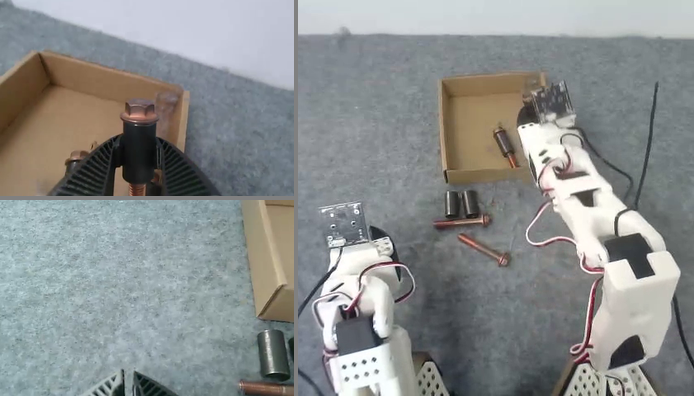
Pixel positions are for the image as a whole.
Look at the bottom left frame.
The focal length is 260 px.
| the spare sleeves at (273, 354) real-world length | 3.4 centimetres. |
